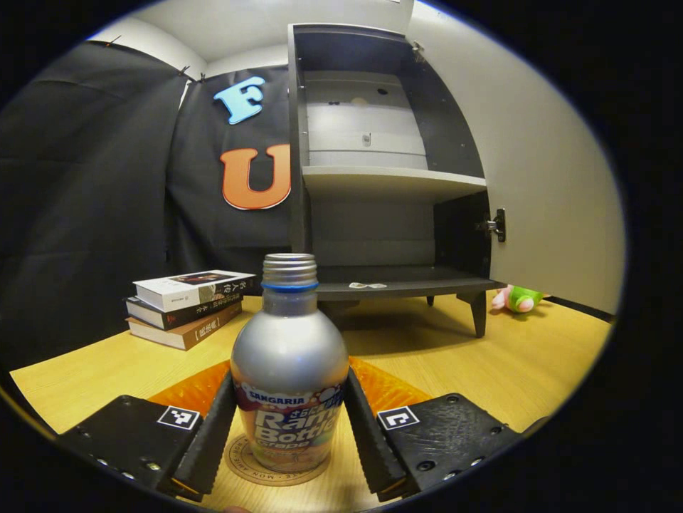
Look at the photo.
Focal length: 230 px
closer to camera (pixel (x=315, y=337) vs pixel (x=154, y=231)) = pixel (x=315, y=337)
sensor-to-bottle distance = 8 cm
